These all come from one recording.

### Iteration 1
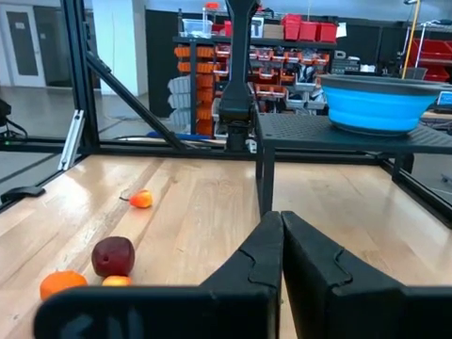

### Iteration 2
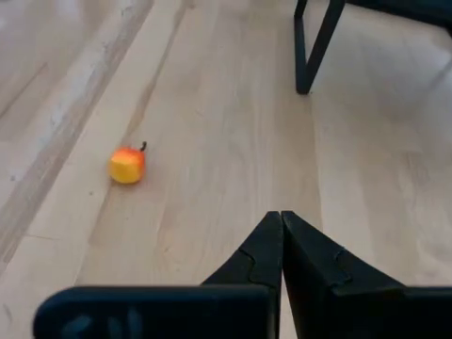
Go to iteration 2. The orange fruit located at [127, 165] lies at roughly 259mm from the camera.
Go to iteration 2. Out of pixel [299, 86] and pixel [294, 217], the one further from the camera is pixel [299, 86].
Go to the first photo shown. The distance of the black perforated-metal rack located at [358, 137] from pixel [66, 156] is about 648mm.
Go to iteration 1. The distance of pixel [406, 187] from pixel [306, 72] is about 2050mm.
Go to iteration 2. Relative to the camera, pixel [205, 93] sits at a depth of 360mm.
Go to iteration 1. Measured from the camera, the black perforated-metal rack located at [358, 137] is 463mm away.
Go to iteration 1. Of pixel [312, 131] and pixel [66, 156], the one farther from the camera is pixel [66, 156].
